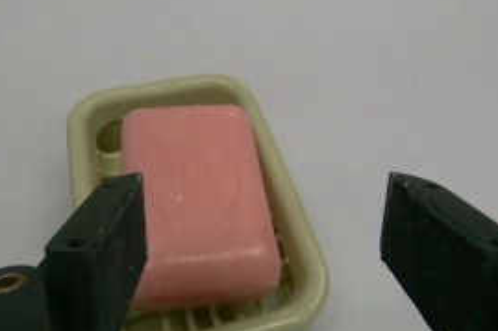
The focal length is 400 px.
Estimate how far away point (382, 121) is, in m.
0.225
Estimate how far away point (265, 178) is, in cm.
16.9
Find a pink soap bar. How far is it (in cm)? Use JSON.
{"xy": [187, 145], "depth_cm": 15.5}
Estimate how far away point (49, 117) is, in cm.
21.4
